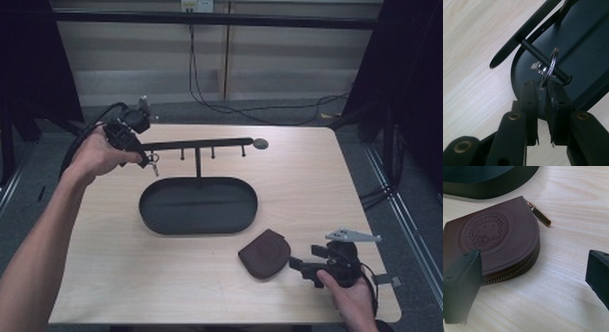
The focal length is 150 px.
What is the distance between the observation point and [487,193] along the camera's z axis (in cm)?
20.9

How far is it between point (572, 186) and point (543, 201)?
0.040m

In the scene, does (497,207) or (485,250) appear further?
(497,207)

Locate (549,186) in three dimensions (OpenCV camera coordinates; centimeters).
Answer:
(3.0, -8.2, 19.9)

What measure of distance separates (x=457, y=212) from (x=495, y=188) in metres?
0.069

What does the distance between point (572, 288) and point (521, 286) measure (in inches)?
1.83

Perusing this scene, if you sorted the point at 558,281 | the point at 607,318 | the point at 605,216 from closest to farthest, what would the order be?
1. the point at 607,318
2. the point at 558,281
3. the point at 605,216

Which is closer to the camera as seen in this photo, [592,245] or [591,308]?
[591,308]

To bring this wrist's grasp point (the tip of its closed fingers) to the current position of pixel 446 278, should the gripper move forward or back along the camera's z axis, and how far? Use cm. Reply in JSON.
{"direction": "back", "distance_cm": 4.8}

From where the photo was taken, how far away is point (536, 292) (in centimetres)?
13.8

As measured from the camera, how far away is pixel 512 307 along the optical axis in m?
0.136

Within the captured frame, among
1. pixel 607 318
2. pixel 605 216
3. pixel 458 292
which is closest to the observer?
pixel 458 292

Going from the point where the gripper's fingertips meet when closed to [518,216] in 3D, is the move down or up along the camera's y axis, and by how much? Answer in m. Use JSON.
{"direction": "up", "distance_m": 0.039}

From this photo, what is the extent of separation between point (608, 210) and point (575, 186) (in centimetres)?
5.2

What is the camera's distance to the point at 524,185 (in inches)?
8.39

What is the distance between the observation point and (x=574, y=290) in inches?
5.16

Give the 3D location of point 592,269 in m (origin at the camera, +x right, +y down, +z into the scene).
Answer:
(0.041, 0.013, 0.093)

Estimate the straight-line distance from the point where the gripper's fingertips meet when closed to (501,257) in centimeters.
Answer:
3.4

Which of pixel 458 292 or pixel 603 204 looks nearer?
pixel 458 292

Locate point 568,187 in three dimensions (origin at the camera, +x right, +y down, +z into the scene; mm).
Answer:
(53, -77, 190)

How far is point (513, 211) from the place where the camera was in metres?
0.158

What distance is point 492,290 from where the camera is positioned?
149 millimetres

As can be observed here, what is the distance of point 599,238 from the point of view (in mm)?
149

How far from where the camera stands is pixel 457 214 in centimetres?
21.8

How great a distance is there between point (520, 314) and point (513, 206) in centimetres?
10.8

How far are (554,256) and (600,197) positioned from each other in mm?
89

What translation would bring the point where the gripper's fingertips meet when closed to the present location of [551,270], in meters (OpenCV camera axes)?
(0.019, 0.014, 0.032)
